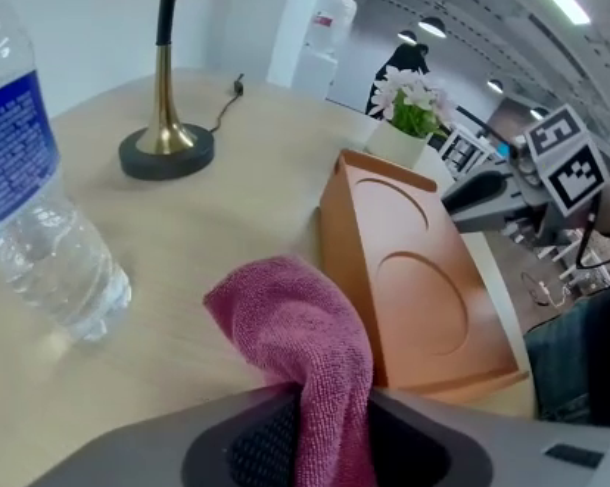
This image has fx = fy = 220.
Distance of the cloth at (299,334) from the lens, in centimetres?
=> 9.8 cm
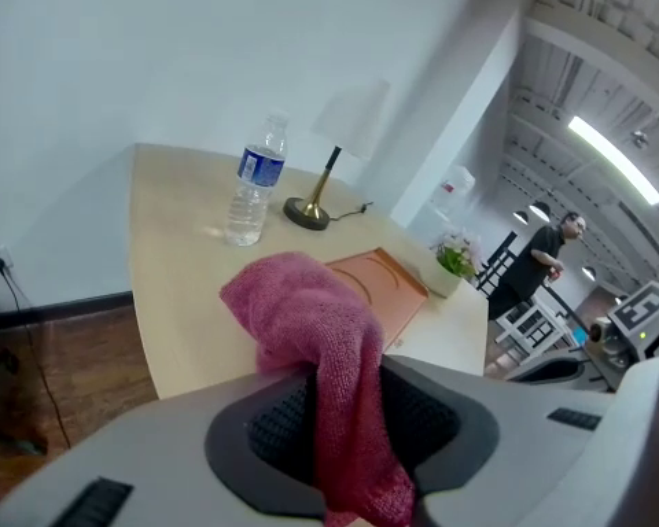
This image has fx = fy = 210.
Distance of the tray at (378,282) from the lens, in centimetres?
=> 33.2 cm
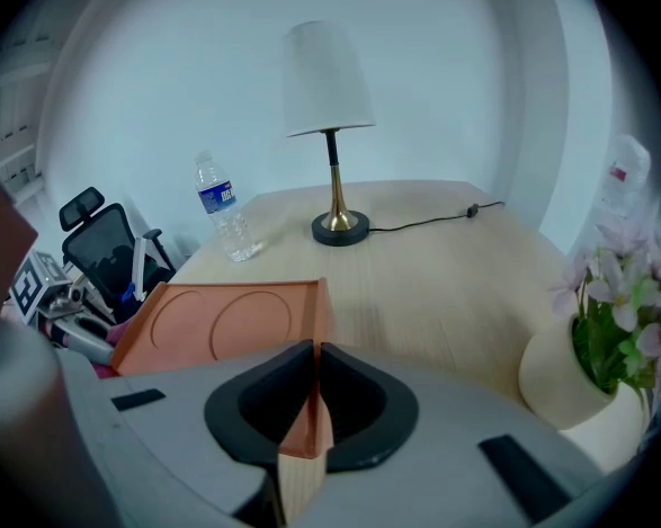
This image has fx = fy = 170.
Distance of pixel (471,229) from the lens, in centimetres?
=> 34.3 cm
